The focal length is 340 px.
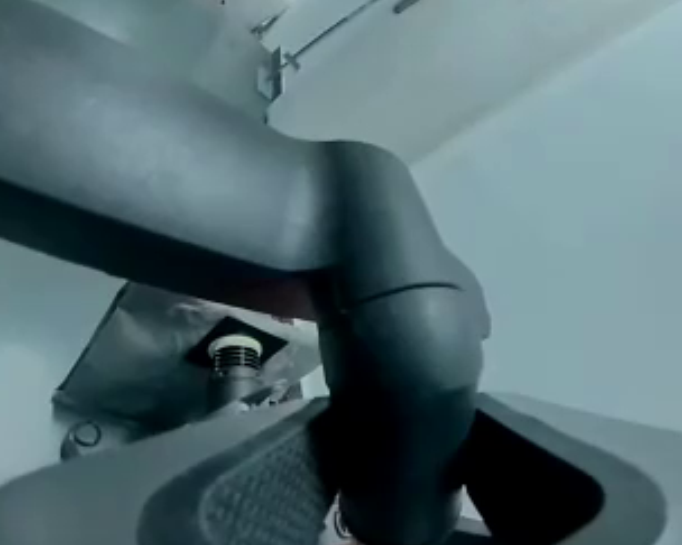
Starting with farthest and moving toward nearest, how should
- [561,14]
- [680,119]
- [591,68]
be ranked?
[561,14] → [591,68] → [680,119]

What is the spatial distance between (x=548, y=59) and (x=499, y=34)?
0.23 m

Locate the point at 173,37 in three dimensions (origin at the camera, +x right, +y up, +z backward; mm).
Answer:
(-897, 1160, -1436)

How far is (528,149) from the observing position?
2.079ft

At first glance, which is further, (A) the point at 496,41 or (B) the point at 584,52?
(A) the point at 496,41

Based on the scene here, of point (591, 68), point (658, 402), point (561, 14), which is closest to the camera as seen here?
point (658, 402)

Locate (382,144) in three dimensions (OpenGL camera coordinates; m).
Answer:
(0.118, 0.384, -0.962)

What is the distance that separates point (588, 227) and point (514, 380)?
307 mm

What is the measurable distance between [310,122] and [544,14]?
946mm

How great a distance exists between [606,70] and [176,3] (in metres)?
2.32

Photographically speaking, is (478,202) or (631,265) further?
(478,202)

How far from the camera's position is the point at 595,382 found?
43.3 centimetres

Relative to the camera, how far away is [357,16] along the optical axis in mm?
1517

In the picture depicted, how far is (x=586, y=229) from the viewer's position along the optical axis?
0.51 meters

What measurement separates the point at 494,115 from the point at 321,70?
105.8cm

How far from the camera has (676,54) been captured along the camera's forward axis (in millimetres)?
433

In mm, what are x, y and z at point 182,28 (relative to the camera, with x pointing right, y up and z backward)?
(-933, 1319, -1560)

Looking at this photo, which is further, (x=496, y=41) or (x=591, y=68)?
(x=496, y=41)

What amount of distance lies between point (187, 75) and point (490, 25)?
130.6 cm

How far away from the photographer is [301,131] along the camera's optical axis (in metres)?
1.33

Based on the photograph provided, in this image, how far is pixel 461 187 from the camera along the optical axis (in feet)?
2.37

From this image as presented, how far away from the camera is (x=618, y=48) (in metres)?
0.54

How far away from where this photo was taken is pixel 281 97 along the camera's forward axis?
1.64m
